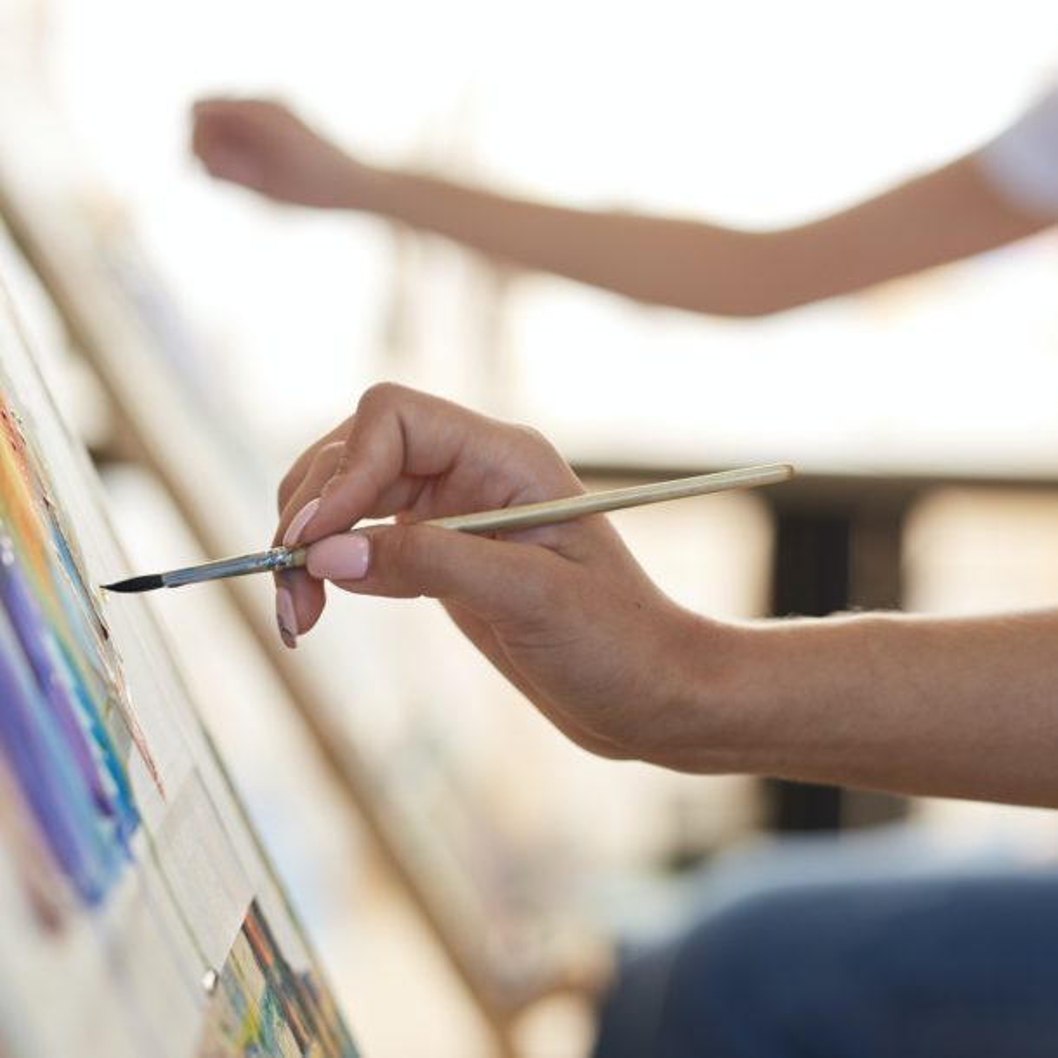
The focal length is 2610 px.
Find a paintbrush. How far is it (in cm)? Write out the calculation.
Pixel: (488, 521)
Edge pixels: (108, 588), (790, 469)
Span in the image = √((790 - 108)² + (588 - 469)²) = 692 px
Real span ≈ 19.0 cm
Distance = focal length × real span / span in the image = 2610 × 19.0 / 692 = 71.7 cm
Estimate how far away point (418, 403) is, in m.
0.73
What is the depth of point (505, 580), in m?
0.70
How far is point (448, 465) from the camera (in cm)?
73.9
